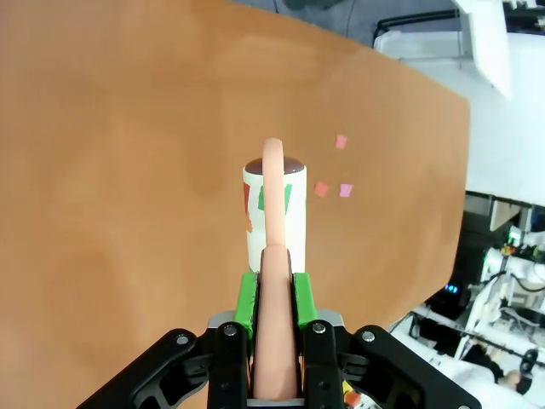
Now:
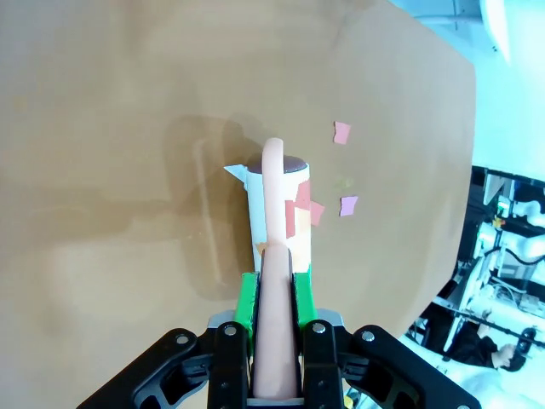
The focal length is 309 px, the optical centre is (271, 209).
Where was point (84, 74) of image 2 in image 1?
[206, 93]
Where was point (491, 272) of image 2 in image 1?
[502, 300]
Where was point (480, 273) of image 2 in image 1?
[489, 299]
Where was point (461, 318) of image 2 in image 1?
[468, 339]
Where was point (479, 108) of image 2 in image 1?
[485, 139]
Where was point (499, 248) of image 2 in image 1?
[504, 272]
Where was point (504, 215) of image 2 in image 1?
[515, 244]
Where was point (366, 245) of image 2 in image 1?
[360, 224]
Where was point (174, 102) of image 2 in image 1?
[248, 114]
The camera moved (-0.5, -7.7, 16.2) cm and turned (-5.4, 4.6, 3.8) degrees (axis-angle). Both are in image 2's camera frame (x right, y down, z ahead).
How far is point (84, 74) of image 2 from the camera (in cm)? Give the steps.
In image 1: (206, 93)
Lens distortion: too large to triangulate
Estimated depth: about 13.1 cm
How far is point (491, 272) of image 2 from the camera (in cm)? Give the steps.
In image 1: (502, 300)
Lens distortion: too large to triangulate
Estimated depth: about 221.8 cm
